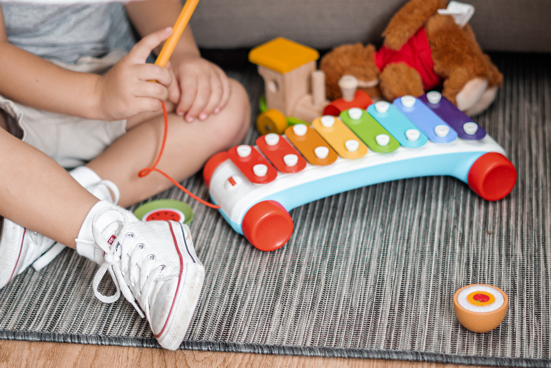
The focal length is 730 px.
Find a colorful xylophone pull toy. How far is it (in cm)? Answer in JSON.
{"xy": [351, 162], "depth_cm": 81.4}
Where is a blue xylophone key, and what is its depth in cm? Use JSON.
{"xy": [453, 116], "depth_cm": 85.1}
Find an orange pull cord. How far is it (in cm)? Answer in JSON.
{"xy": [164, 173], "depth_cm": 84.2}
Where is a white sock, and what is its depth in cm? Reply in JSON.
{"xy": [99, 225], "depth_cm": 72.4}
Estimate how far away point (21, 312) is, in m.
0.752
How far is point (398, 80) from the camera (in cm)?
92.3
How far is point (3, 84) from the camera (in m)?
0.805
